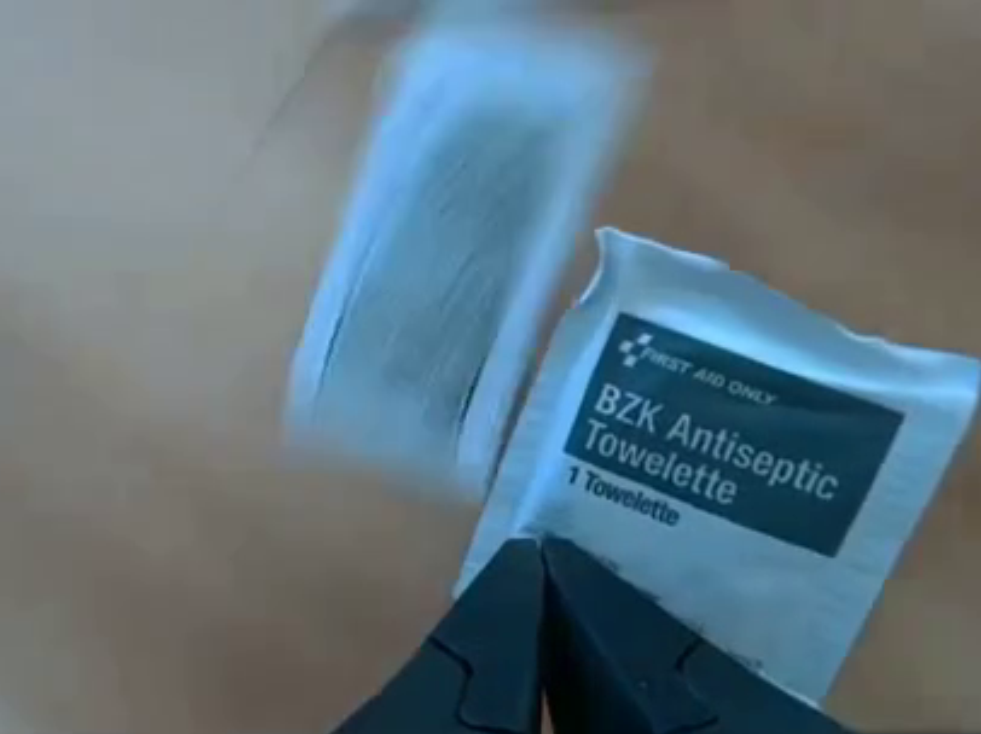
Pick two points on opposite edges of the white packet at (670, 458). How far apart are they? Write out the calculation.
Physical size ~ 5.7 cm
Edge pixels: (527, 404), (902, 546)
Size in the image = sqrt((902 - 527)**2 + (546 - 404)**2) = 401 px
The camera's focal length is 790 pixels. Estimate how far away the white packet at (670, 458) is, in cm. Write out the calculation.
Depth = focal length * physical size / size in the image = 790 * 5.7 / 401 = 11.2 cm
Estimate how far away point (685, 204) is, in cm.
12.0
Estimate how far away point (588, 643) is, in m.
0.077
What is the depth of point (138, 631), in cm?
13.3
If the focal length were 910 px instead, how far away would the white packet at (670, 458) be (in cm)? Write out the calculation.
Depth = focal length * physical size / size in the image = 910 * 5.7 / 401 = 12.9 cm
